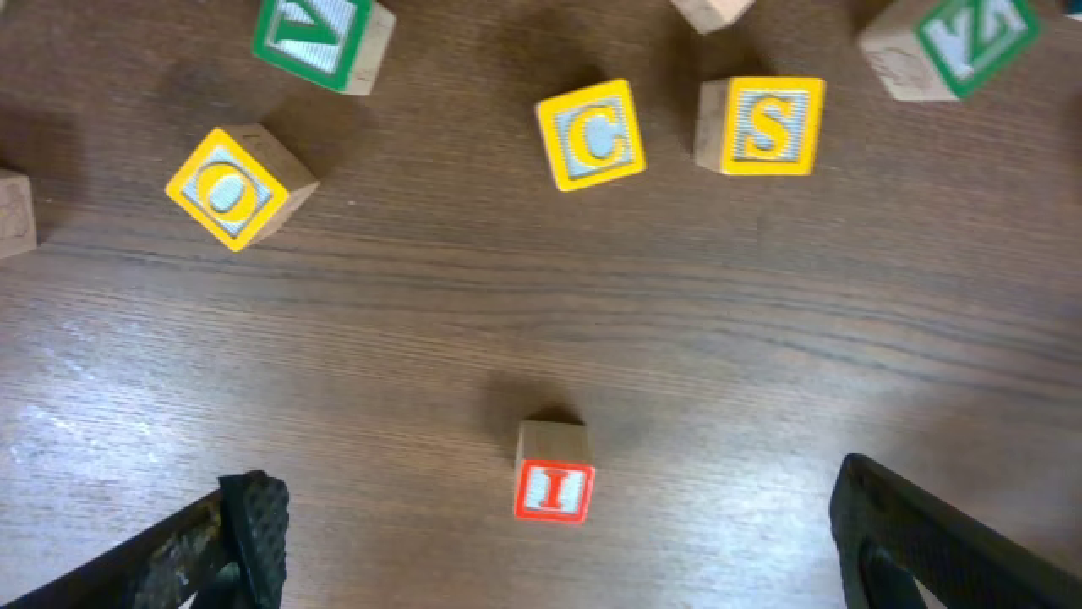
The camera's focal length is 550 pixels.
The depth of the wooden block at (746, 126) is 0.183 m.
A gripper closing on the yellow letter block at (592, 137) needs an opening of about 0.031 m.
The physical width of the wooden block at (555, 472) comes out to 0.032 m.
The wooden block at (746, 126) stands 0.032 m high.
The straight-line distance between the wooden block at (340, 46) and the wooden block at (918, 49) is 0.186 m.
